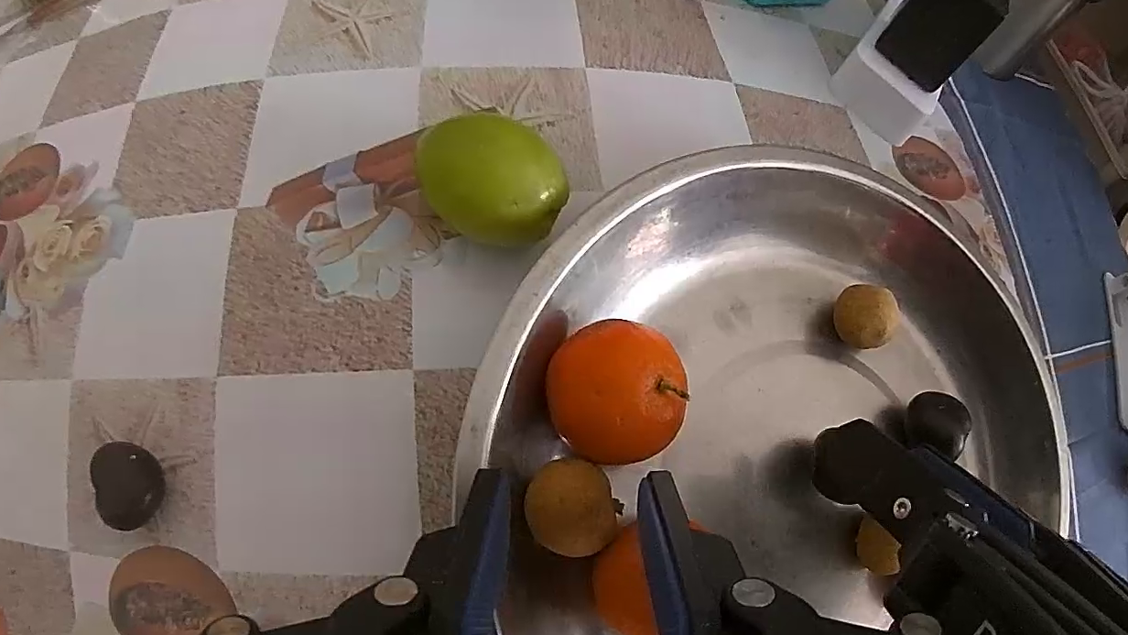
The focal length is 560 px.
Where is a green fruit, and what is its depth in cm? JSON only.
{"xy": [489, 173], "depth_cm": 15.3}
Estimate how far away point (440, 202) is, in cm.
16.0
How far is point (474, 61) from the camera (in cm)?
20.3
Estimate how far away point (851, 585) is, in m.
0.165
